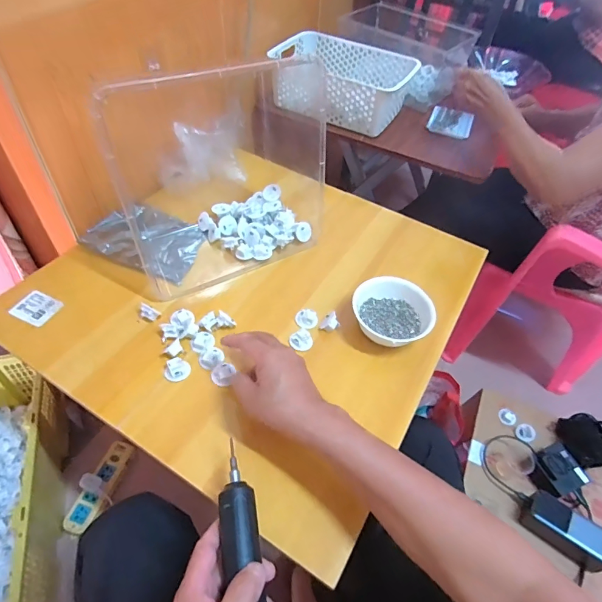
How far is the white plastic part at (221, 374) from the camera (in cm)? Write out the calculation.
Opposite edges: (211, 372), (235, 372)
Actual span: about 3.3 cm
Span in the image = 235 - 211 = 24 px
Focal length: about 410 px
Depth = focal length * actual span / span in the image = 410 * 3.3 / 24 = 56.4 cm
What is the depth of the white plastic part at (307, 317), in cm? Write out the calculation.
Opposite edges: (294, 319), (318, 319)
Actual span: about 3.5 cm
Span in the image = 318 - 294 = 24 px
Depth = focal length * actual span / span in the image = 410 * 3.5 / 24 = 59.8 cm
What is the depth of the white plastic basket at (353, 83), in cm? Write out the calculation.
Opposite edges: (266, 54), (405, 99)
Actual span: about 34.3 cm
Span in the image = sqrt((405 - 266)^2 + (99 - 54)^2) = 146 px
Depth = focal length * actual span / span in the image = 410 * 34.3 / 146 = 96.3 cm
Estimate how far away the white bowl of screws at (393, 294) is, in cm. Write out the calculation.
Opposite edges: (353, 311), (436, 312)
Actual span: about 12.3 cm
Span in the image = sqrt((436 - 353)^2 + (312 - 311)^2) = 83 px
Depth = focal length * actual span / span in the image = 410 * 12.3 / 83 = 60.8 cm
